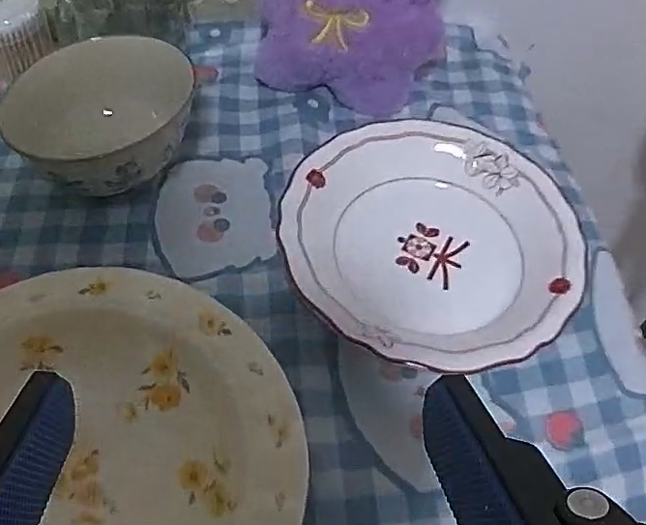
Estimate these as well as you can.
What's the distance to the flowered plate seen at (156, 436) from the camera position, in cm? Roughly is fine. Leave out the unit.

27

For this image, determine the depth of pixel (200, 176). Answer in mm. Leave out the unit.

383

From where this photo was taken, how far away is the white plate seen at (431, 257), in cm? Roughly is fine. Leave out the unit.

35

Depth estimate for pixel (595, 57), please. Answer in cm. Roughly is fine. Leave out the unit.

56

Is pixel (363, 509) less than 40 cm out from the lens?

yep

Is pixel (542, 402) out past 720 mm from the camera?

nope

